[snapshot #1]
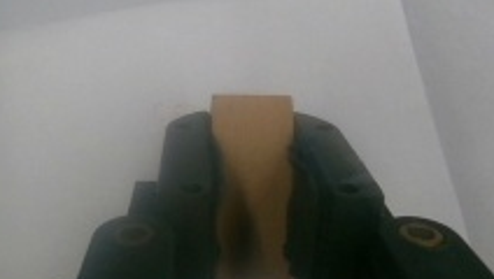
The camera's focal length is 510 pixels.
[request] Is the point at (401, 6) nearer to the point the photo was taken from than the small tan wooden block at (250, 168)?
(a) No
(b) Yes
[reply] a
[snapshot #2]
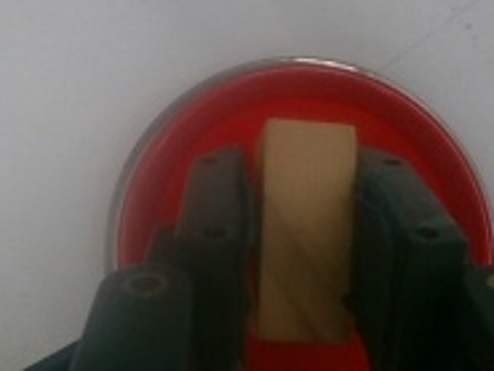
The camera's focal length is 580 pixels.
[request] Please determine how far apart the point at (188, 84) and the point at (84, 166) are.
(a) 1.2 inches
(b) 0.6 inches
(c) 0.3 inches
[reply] a
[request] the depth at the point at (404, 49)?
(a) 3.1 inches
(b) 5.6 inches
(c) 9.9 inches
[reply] b
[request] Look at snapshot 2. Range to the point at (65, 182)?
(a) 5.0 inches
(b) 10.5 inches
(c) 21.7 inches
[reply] a
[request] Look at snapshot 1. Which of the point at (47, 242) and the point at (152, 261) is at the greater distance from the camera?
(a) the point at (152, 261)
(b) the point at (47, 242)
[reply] b
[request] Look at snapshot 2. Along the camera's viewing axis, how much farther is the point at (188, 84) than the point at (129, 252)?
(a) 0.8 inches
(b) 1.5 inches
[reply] a
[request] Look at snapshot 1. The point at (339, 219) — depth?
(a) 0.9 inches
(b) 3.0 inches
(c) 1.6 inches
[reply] b
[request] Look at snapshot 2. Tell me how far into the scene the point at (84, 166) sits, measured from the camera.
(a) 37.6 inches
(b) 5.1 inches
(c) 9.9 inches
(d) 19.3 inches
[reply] b
